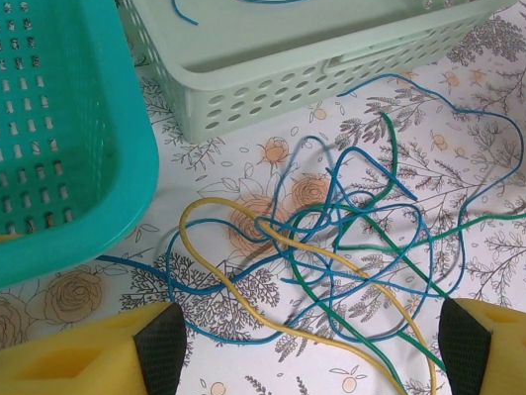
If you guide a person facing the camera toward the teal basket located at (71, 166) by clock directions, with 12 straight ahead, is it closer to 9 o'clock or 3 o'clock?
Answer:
3 o'clock
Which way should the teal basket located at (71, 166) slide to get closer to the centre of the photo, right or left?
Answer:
Right
